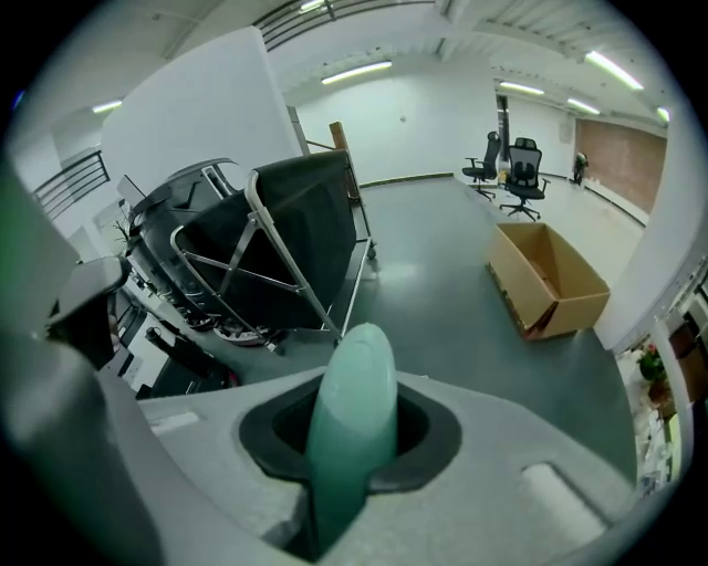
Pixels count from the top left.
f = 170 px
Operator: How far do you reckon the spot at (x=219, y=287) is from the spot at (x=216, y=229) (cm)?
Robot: 30.0 centimeters
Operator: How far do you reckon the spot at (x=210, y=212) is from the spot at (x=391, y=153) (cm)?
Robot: 373.7 centimeters
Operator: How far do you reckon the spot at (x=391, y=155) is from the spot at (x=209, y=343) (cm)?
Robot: 413.3 centimeters
